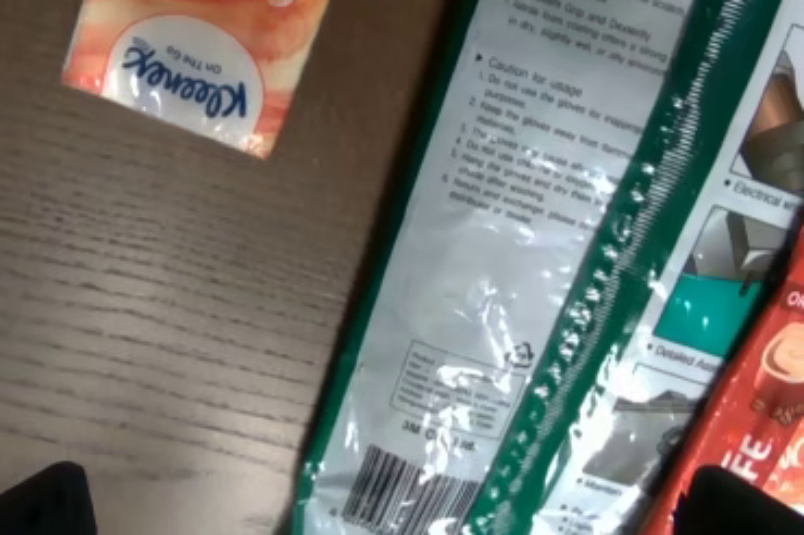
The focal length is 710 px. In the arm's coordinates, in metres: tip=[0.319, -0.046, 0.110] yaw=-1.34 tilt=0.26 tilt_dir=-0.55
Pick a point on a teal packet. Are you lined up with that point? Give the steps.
Teal packet: at (598, 209)
Spot straight below the gripper: (300, 258)
Offset right in the picture ≈ 0.077 m
Offset up in the picture ≈ 0.020 m
Picture right, in the arm's axes = (cos(yaw), sin(yaw)) = (cos(-1.34), sin(-1.34)) = (0.229, -0.973)
Picture up, in the arm's axes = (-sin(yaw), cos(yaw)) = (0.973, 0.229)
Move = offset right × picture right + offset up × picture up = 0.077 × (0.229, -0.973) + 0.020 × (0.973, 0.229) = (0.037, -0.070) m
Goal = tip + move = (0.319, -0.046) + (0.037, -0.070) = (0.356, -0.116) m
Length of the move = √(0.037² + (-0.070)²) = 0.079 m
Lined up (within 0.02 m)? 0.079 ≥ 0.02, so no
